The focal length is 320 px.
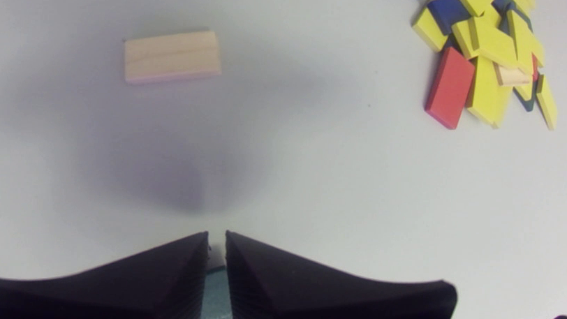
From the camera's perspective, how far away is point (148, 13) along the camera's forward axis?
0.424 ft

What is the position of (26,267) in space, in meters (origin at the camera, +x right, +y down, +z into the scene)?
(-0.119, 0.054, 0.109)

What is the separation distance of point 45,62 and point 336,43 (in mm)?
143

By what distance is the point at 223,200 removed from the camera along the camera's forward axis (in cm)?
13.3

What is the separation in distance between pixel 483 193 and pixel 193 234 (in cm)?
16.9

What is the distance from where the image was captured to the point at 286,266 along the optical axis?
0.264 ft

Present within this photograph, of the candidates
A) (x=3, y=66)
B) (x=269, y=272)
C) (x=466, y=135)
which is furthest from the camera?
(x=466, y=135)

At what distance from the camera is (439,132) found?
0.163 meters

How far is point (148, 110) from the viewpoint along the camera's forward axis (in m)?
0.128

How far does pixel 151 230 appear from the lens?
0.412 ft

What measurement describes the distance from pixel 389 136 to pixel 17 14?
0.205 metres

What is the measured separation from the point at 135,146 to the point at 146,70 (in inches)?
1.29

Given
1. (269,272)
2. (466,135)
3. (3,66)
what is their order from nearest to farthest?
(269,272) < (3,66) < (466,135)

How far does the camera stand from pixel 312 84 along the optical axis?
146 millimetres

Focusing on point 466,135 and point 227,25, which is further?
point 466,135

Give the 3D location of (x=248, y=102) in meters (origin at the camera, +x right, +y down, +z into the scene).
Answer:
(-0.015, -0.025, 0.138)

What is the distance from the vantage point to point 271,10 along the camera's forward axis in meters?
0.143

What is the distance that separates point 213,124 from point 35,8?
0.116 metres

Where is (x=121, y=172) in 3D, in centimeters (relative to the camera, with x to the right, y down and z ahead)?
(-6.8, 0.6, 12.3)

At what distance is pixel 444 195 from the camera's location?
16.2 centimetres

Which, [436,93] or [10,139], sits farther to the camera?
[436,93]

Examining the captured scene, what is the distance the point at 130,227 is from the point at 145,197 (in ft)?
0.049

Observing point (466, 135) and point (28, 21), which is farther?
point (466, 135)
